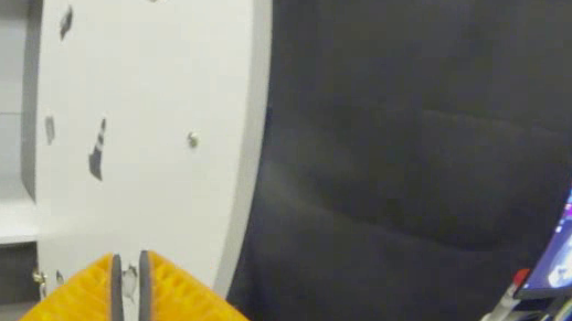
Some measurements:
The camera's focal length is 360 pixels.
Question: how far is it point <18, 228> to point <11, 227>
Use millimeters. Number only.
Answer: 12

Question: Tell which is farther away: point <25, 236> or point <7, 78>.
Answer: point <7, 78>

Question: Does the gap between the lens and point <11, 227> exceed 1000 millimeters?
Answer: no

